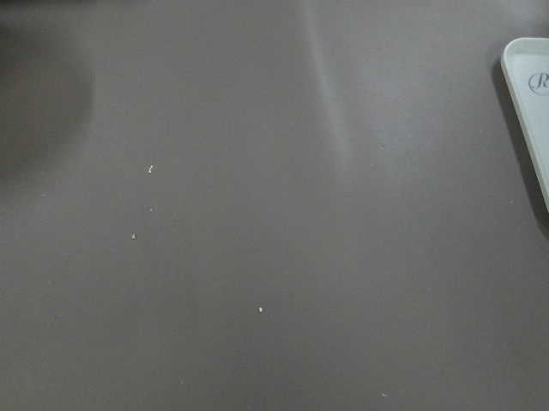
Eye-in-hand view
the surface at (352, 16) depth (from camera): 41.6 cm
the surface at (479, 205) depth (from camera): 34.7 cm
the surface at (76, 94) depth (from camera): 35.5 cm
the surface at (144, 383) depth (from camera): 27.5 cm
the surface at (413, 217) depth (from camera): 33.7 cm
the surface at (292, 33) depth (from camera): 40.1 cm
